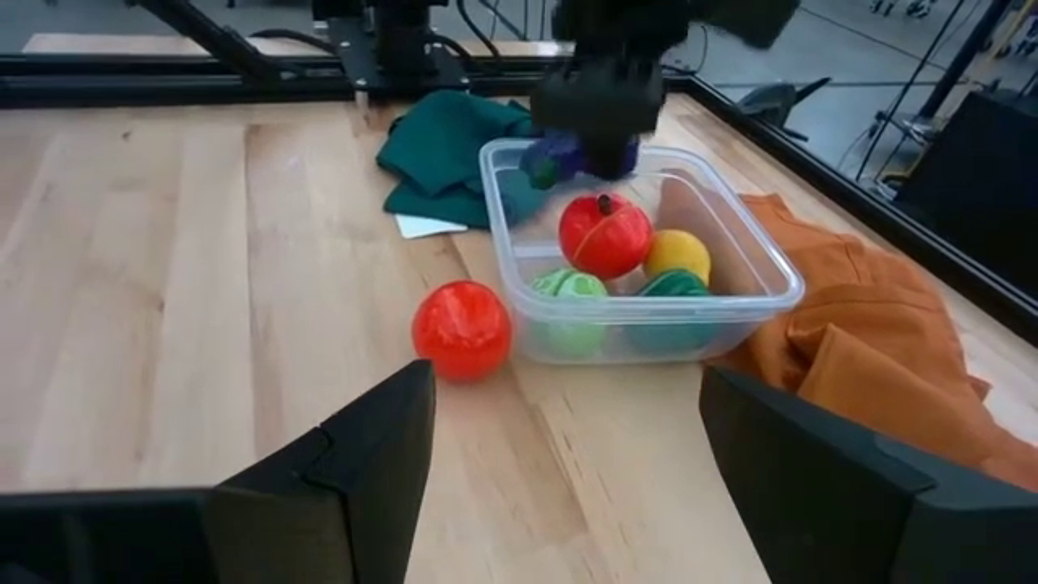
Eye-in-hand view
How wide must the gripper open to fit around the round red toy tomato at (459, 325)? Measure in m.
0.051 m
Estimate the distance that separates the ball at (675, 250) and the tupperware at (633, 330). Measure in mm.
89 mm
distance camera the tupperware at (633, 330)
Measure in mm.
287 mm
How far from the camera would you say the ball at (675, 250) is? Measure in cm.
34.8 cm
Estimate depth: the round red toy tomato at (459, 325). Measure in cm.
27.5 cm
